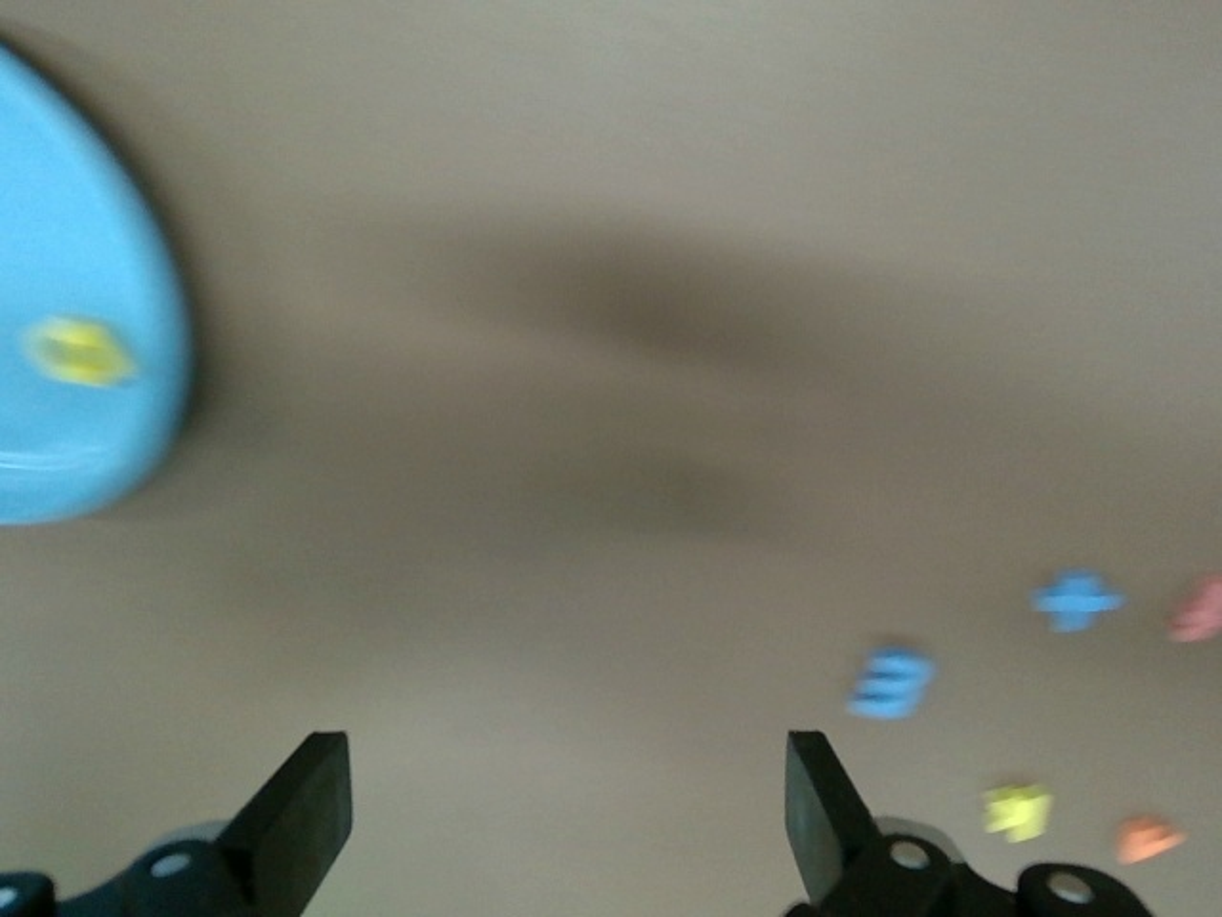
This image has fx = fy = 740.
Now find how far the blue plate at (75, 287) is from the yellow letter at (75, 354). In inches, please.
About 1.0 inches

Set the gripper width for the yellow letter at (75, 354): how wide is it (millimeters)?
About 26 millimeters

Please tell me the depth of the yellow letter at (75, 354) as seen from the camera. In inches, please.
About 11.3 inches

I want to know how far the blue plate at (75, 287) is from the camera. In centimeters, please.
About 27.9 centimeters

